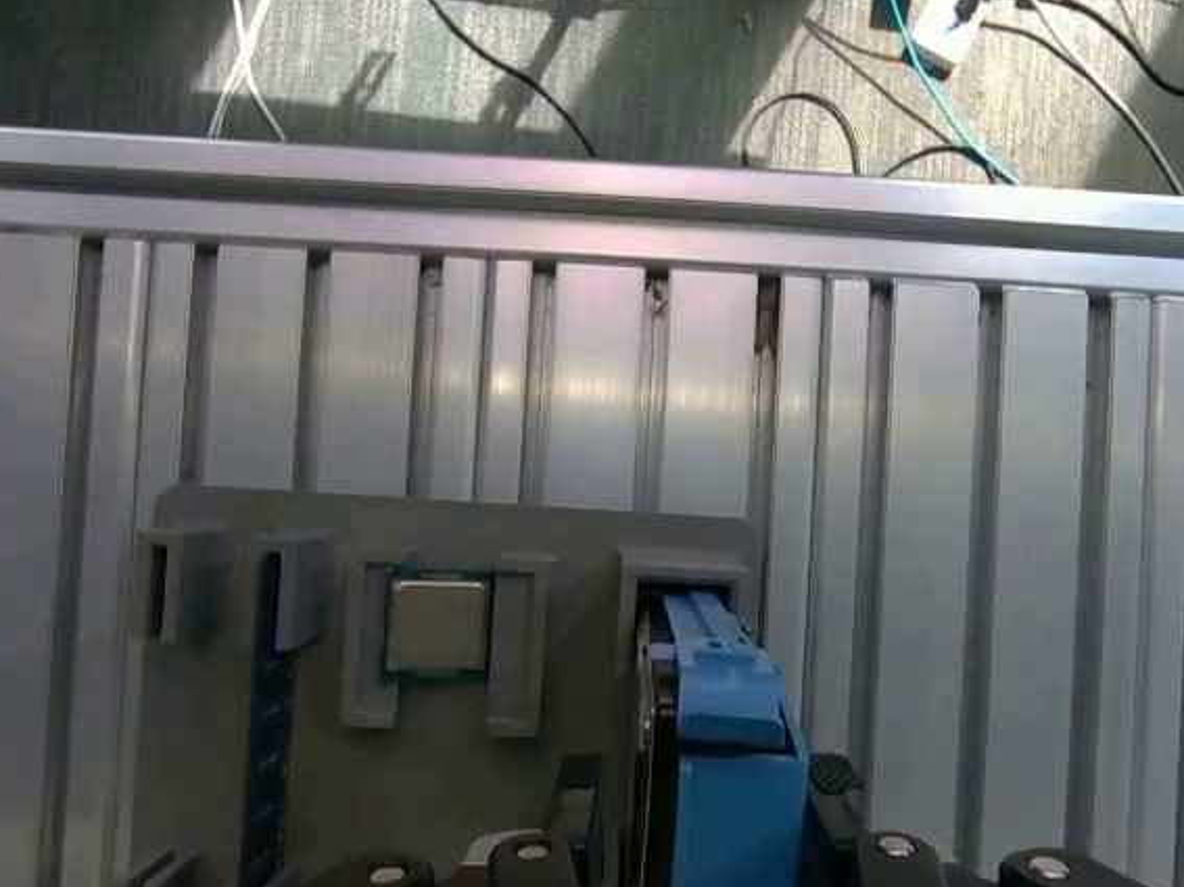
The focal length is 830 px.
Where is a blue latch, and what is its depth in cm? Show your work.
Position in the image: (742, 744)
Endpoints: (680, 759), (808, 757)
Apparent span = √((808 − 680)² + (759 − 757)²) = 128 px
True span ≈ 2.0 cm
Depth = focal length × true span / apparent span = 830 × 2.0 / 128 = 13.0 cm
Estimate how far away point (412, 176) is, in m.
0.292
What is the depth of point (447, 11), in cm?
114.1
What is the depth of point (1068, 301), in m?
0.297
